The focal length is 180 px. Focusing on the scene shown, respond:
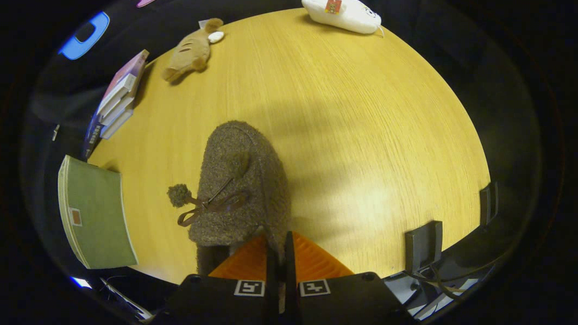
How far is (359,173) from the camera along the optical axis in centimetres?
21.1

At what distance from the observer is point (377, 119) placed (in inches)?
8.76

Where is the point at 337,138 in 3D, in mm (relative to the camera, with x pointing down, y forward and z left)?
(-36, 227, -64)

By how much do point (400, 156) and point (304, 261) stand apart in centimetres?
19.4

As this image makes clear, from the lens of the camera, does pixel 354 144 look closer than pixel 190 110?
Yes

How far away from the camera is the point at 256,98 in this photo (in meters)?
0.265

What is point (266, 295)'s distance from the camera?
0.056 m

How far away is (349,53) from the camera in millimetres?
262

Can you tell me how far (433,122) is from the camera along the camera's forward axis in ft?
0.670

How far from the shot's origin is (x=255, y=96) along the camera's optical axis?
0.873 ft

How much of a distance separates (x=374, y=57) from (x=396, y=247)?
0.360 metres

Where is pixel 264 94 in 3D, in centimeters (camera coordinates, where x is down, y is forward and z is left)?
(-12.5, 26.4, 3.9)

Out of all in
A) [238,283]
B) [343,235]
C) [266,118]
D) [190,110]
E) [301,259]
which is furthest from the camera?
[190,110]

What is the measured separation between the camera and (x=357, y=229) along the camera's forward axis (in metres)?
0.195

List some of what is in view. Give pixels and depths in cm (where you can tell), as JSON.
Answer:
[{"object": "wooden table", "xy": [365, 123], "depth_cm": 22.4}, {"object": "flat green box", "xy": [93, 213]}, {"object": "tan plush toy", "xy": [192, 50], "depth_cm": 27.8}, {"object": "white soft toy", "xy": [343, 12]}, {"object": "brown fuzzy shoe", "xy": [243, 188]}]

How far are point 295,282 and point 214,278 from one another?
0.133 ft

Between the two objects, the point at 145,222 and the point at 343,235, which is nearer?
the point at 343,235

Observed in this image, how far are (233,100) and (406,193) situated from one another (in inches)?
12.06
